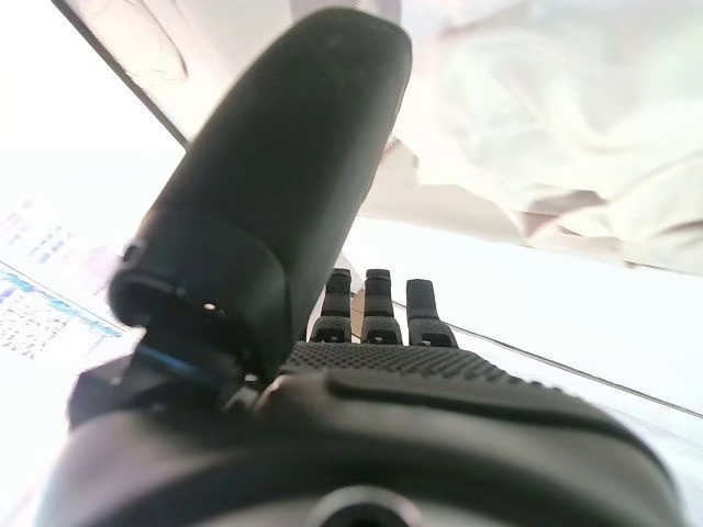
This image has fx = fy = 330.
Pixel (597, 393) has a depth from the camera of 0.58 m.
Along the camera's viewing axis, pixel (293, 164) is 0.05 m out.
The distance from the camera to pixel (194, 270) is 0.05 m.
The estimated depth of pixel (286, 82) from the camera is 0.06 m.
